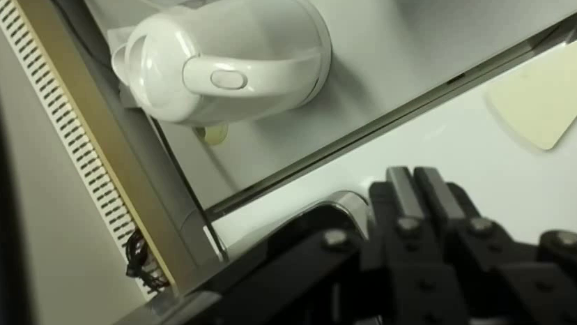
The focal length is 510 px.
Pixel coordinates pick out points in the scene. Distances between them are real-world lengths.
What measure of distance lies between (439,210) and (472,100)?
1.210ft

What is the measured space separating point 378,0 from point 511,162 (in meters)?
0.281

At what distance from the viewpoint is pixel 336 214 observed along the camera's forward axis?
0.525 metres

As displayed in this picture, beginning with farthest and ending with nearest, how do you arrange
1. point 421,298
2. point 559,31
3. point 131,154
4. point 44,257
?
1. point 131,154
2. point 44,257
3. point 559,31
4. point 421,298

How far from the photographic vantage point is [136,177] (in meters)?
0.786

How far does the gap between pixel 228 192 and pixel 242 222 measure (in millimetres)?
174

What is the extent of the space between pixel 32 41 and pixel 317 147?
44.1 cm

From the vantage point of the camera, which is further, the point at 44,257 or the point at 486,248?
the point at 44,257

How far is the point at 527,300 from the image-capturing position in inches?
3.68

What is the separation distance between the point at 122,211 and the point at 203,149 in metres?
0.164

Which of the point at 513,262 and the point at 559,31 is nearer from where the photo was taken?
the point at 513,262

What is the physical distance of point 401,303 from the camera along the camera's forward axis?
94 millimetres

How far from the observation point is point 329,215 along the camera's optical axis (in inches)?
21.13

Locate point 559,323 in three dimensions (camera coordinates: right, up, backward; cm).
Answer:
(4.7, -2.8, -8.7)

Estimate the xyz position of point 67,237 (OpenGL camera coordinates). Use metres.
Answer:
(-0.307, -0.104, -0.738)

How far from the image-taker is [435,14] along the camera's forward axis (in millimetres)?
604

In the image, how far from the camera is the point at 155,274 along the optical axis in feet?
2.547

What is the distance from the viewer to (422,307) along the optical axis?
91 mm

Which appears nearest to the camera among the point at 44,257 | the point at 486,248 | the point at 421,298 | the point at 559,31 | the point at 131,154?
the point at 421,298

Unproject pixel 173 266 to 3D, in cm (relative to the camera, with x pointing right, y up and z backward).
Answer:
(-16.7, -15.2, -76.4)

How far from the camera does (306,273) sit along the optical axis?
4.26 inches

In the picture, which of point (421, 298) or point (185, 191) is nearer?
point (421, 298)

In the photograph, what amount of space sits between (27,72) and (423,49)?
575mm
